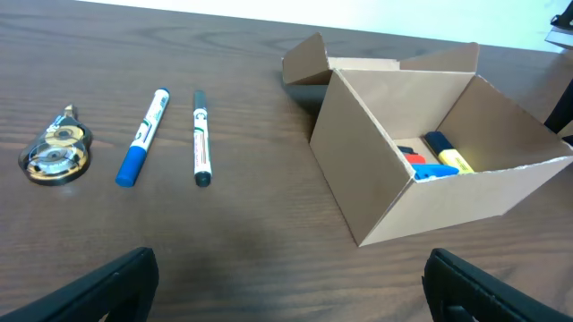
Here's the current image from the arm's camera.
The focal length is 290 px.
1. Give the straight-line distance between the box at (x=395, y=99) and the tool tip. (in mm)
The box at (x=395, y=99) is 281 mm away.
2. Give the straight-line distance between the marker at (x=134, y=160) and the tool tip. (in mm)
The marker at (x=134, y=160) is 220 mm away.
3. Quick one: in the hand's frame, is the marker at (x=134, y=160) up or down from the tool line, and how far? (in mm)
Move 42 mm down.
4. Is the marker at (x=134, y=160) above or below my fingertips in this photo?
In the photo, the marker at (x=134, y=160) is above the fingertips.
